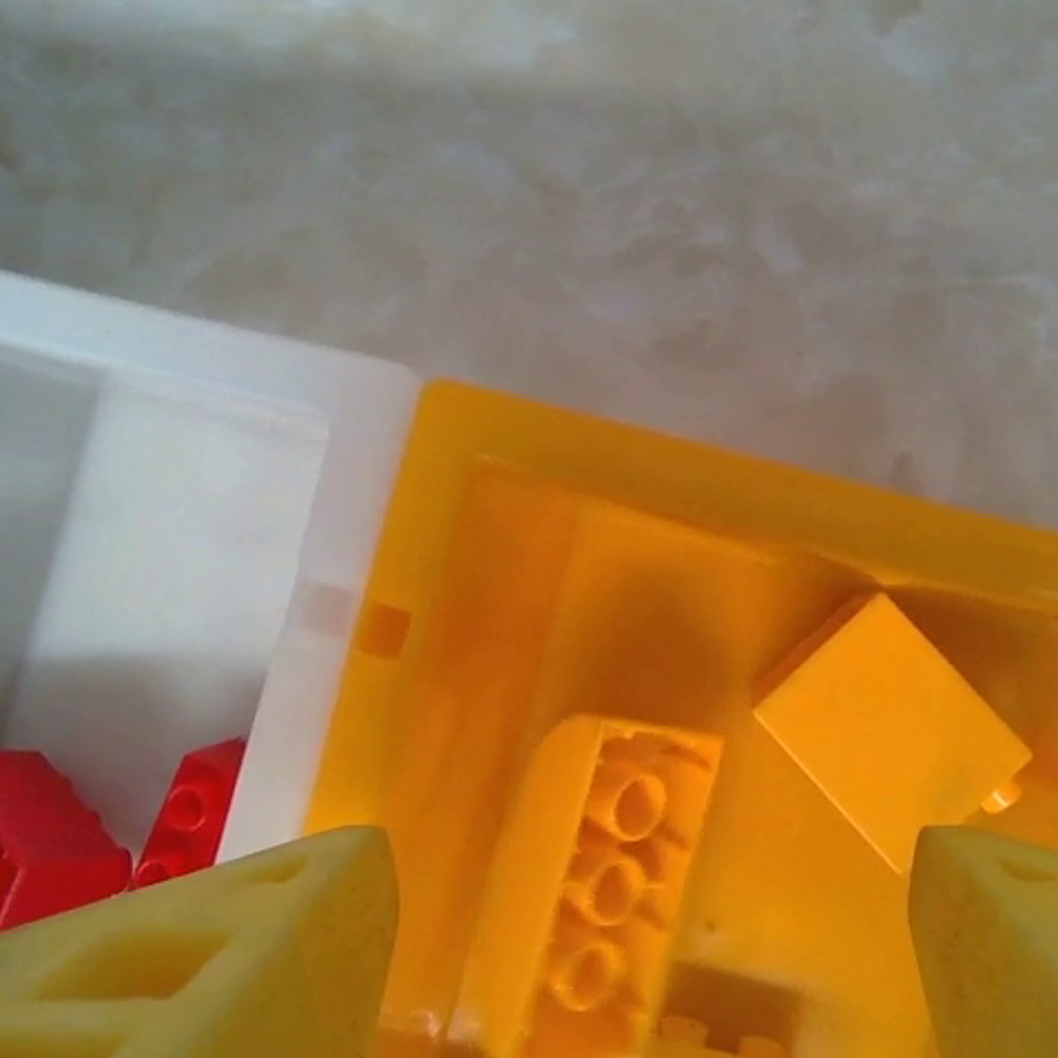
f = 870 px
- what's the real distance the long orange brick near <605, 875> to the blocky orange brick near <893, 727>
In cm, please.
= 5.6
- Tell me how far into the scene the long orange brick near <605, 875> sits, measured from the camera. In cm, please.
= 15.0
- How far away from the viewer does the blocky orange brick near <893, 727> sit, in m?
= 0.151
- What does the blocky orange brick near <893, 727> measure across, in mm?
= 39
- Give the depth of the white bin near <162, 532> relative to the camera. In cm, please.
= 20.2
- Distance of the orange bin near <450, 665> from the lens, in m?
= 0.130
